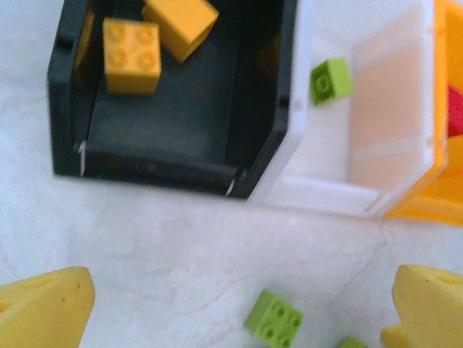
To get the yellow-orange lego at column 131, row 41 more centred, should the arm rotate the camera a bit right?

No

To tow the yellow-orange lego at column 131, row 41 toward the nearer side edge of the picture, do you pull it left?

Yes

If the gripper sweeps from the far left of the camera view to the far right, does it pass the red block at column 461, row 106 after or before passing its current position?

After

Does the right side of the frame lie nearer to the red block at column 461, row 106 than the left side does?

Yes

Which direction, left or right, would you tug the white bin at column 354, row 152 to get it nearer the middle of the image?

Left

